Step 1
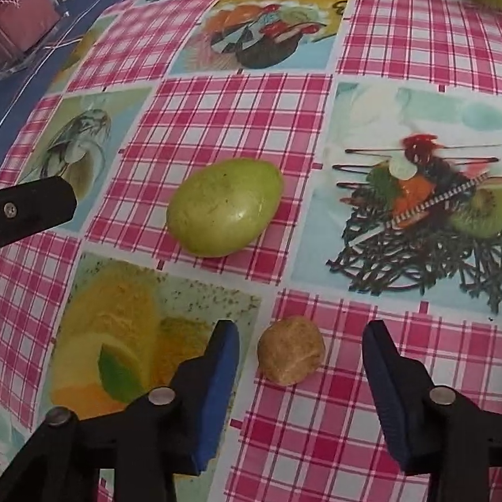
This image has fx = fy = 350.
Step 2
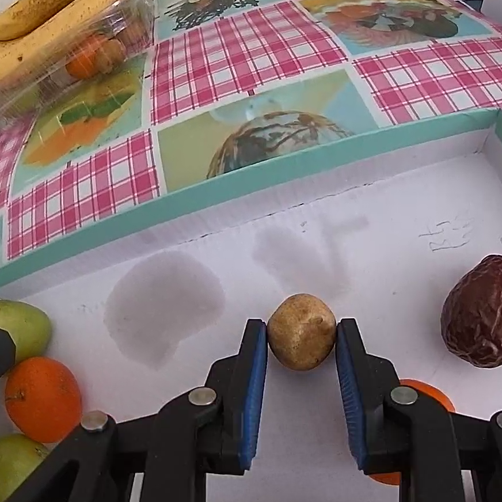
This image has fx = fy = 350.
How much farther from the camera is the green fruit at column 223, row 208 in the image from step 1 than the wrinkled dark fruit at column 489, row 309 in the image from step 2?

3.4 cm

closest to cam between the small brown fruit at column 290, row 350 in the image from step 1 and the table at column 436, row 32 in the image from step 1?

The small brown fruit

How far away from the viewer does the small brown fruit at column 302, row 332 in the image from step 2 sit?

About 11.4 cm

